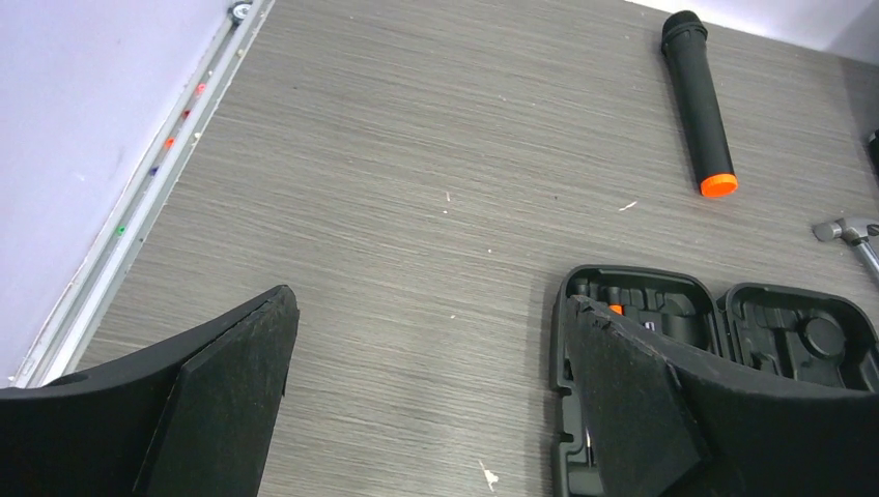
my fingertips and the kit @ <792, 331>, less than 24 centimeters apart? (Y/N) N
